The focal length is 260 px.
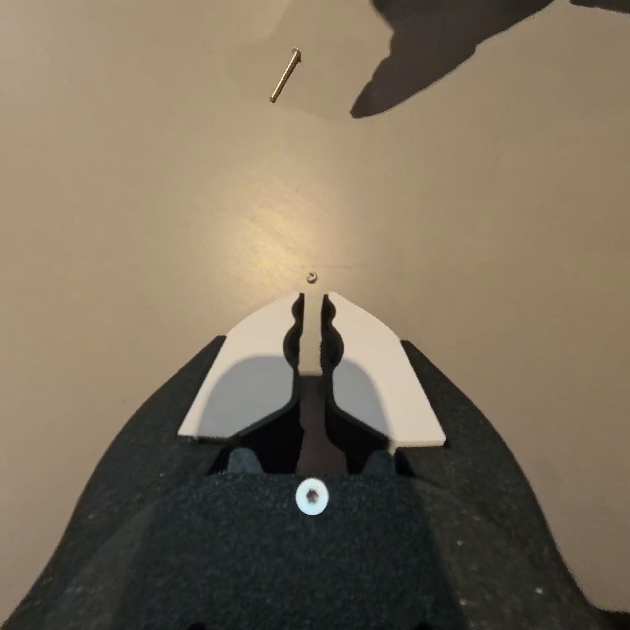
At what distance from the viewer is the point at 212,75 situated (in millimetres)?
146

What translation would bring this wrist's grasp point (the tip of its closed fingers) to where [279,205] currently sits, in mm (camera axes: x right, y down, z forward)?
(-19, -51, 4)

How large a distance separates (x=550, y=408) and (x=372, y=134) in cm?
19.4

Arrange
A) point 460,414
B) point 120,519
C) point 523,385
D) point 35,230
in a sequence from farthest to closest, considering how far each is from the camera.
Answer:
point 523,385
point 35,230
point 460,414
point 120,519

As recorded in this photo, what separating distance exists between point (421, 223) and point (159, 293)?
0.152 m

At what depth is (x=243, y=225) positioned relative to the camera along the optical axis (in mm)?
145

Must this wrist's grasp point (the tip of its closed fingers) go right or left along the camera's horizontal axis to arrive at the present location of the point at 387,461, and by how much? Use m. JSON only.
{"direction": "right", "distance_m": 0.017}

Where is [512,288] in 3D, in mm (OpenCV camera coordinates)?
(119, -16, 159)

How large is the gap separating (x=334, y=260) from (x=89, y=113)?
0.491ft

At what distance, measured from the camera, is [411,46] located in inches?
6.21

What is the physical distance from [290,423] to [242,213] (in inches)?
4.60

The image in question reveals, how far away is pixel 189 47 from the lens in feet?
0.475

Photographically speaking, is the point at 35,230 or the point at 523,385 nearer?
the point at 35,230

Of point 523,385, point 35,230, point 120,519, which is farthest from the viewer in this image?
point 523,385

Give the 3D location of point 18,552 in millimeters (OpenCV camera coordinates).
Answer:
(-144, 115, 128)

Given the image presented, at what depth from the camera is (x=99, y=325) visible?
136mm

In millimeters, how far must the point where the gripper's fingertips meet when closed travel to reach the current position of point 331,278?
16

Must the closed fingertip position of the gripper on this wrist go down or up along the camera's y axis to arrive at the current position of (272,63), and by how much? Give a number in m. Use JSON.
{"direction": "up", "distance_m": 0.132}

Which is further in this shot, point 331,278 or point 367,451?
point 331,278

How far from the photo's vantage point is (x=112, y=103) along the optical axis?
0.140 m

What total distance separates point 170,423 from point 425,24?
0.244 m

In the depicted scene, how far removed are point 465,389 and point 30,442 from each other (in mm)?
230

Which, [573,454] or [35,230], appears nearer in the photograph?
[35,230]

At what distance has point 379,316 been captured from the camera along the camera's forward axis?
0.494 feet

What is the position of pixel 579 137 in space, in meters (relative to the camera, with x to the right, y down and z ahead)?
(0.167, -0.112, 0.167)

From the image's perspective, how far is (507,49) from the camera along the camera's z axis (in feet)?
0.537

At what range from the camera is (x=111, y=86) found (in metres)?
0.140
